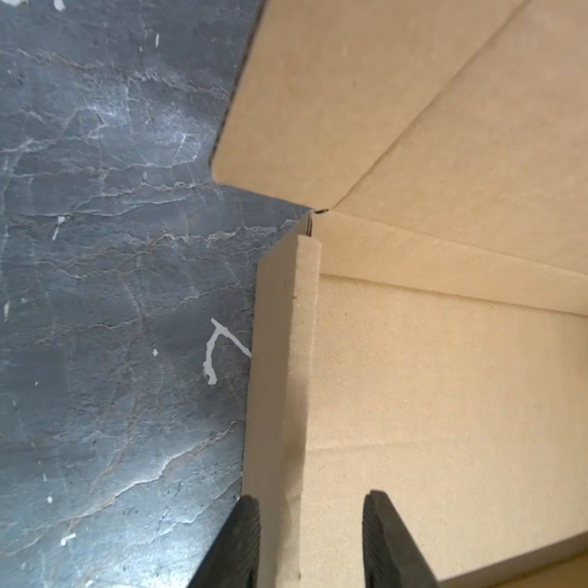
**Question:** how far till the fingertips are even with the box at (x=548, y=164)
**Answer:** Roughly 0.023 meters ahead of the tips.

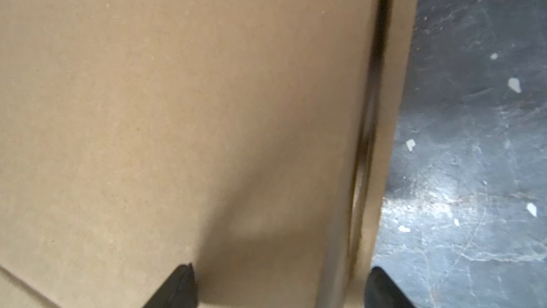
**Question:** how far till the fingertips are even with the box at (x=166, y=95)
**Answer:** Roughly 0.040 meters ahead of the tips.

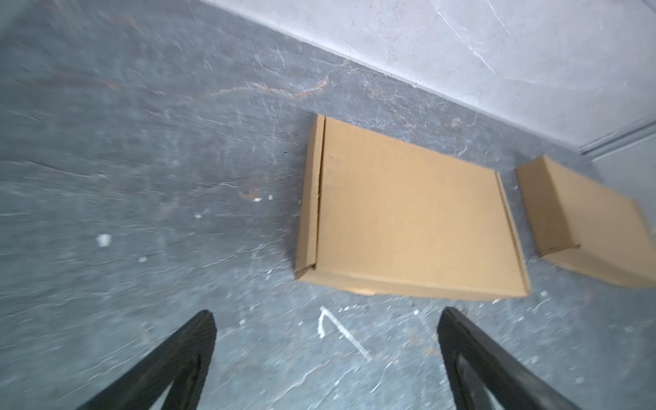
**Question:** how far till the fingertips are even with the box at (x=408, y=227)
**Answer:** Roughly 0.145 meters ahead of the tips.

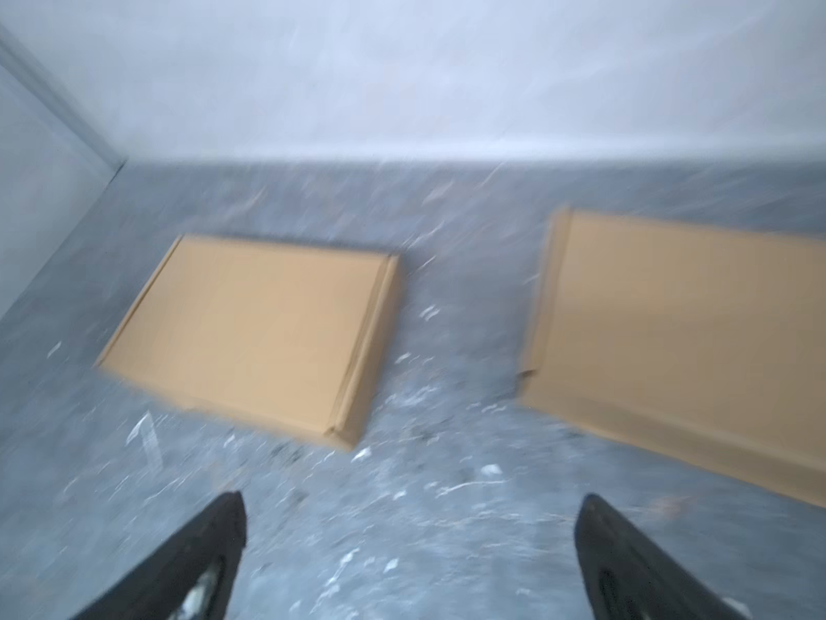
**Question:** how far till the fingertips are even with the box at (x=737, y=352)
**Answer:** Roughly 0.134 meters ahead of the tips.

